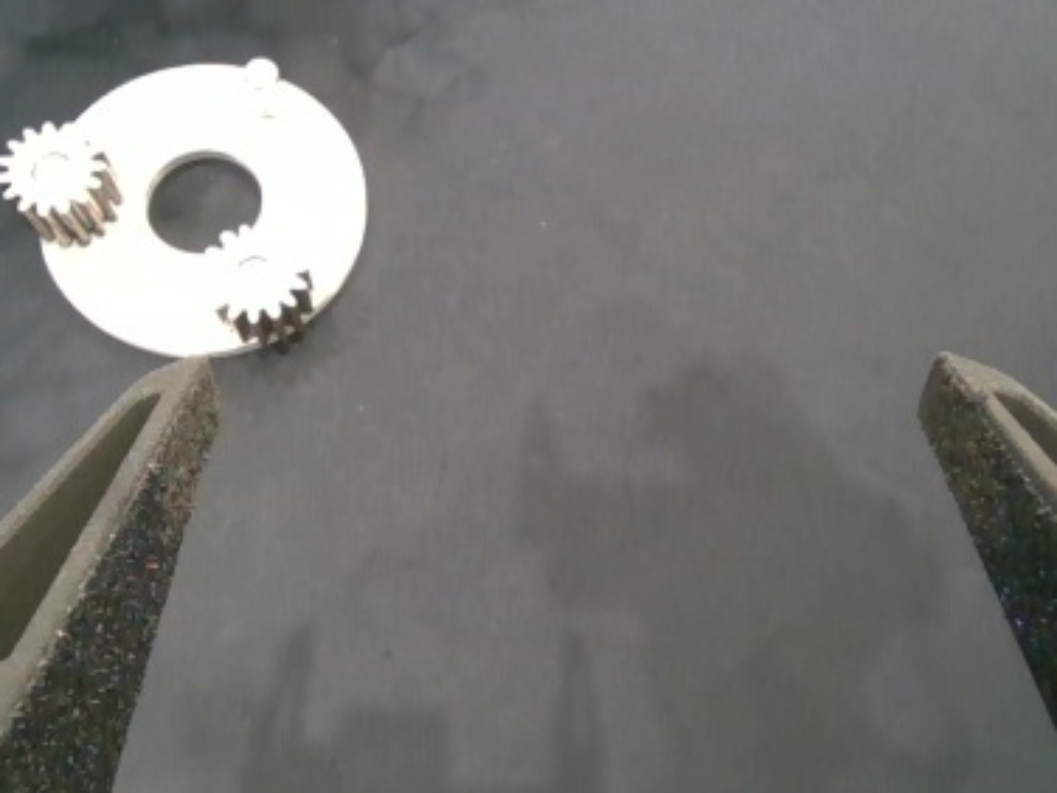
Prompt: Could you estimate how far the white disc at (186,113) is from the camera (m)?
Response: I'd say 0.399 metres.

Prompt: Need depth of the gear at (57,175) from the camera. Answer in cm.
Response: I'd estimate 37.2 centimetres.

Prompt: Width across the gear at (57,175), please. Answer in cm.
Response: Maybe 4.8 centimetres.

